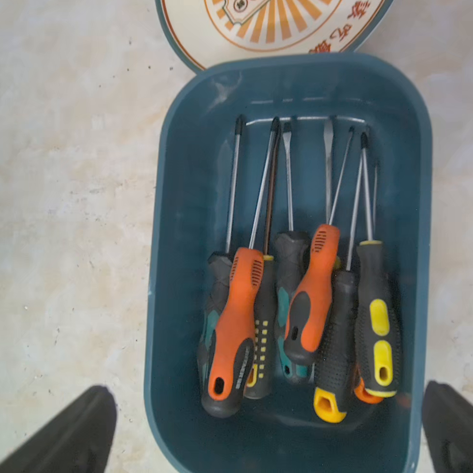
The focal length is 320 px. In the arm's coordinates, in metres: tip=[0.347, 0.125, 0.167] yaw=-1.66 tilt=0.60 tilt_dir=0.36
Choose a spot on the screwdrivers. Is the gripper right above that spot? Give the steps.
Screwdrivers: at (314, 293)
Going straight down, the gripper lands at: (323, 301)
Offset right in the picture ≈ -0.005 m
Offset up in the picture ≈ 0.005 m
Picture right, in the arm's axes = (cos(yaw), sin(yaw)) = (cos(-1.66), sin(-1.66)) = (-0.089, -0.996)
Picture up, in the arm's axes = (-sin(yaw), cos(yaw)) = (0.996, -0.089)
Move = offset right × picture right + offset up × picture up = -0.005 × (-0.089, -0.996) + 0.005 × (0.996, -0.089) = (0.005, 0.005) m
New position = tip + move = (0.347, 0.125) + (0.005, 0.005) = (0.352, 0.130) m
Distance to move = √(0.005² + 0.005²) = 0.007 m
Lined up (within 0.02 m)? 0.007 < 0.02, so yes
